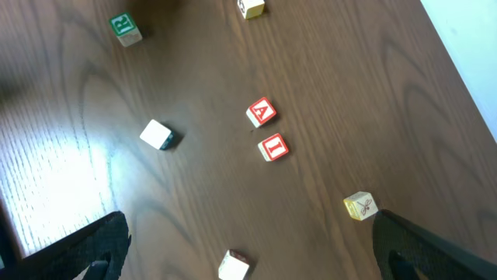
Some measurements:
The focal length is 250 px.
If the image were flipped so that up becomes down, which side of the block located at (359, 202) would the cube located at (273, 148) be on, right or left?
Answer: Left
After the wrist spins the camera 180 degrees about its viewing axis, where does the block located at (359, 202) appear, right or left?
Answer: Left
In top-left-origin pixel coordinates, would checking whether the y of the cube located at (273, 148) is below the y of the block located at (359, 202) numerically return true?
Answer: Yes
